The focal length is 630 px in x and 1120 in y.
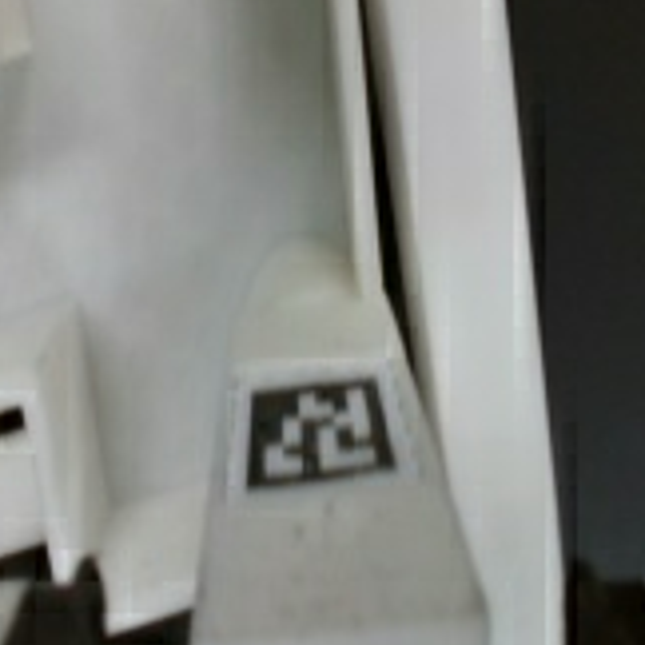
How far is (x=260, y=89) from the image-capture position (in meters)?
0.139

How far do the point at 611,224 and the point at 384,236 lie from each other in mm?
54

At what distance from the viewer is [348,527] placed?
75 millimetres

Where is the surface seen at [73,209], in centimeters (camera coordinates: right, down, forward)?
(-5.7, -1.5, 14.1)

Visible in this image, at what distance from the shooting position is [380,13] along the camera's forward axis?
11.4 centimetres

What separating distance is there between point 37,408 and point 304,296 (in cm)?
5.4

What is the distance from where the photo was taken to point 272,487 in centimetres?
8.2

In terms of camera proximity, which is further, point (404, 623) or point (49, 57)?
point (49, 57)

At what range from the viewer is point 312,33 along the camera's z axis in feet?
0.451

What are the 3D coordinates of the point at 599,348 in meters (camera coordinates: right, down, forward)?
(0.066, 0.003, 0.155)

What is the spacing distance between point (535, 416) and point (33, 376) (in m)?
0.098

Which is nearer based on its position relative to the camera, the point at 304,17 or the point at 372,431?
the point at 372,431

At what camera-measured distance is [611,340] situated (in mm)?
155

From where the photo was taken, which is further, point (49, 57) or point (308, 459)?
point (49, 57)

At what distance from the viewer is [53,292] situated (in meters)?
0.145

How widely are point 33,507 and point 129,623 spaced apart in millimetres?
27

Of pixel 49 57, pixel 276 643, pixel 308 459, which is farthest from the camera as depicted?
pixel 49 57

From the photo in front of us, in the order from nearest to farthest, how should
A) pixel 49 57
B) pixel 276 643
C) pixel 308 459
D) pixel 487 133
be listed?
pixel 276 643 → pixel 308 459 → pixel 487 133 → pixel 49 57

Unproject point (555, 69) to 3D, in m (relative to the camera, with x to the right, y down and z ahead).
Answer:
(0.052, -0.032, 0.142)

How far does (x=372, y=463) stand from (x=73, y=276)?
0.090 metres

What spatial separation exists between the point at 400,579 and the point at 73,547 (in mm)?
87

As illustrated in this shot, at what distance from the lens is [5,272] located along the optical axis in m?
0.143

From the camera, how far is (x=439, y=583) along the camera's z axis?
0.068 metres
